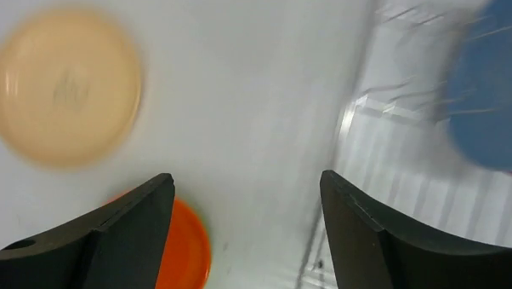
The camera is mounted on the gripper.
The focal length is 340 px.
(1) If the blue plate located at (488,80) were pushed directly away from the centre of the photo, which way would it move in the image, left or right?
A. left
B. right
Solution: B. right
(2) Is the blue plate located at (488,80) neither right of the centre nor in the exact middle of the photo?
A. no
B. yes
Solution: A. no
(3) Moving the rack located at (395,153) away from the photo's centre by pulling: which side is the puller on, left or right?
A. left
B. right
Solution: B. right
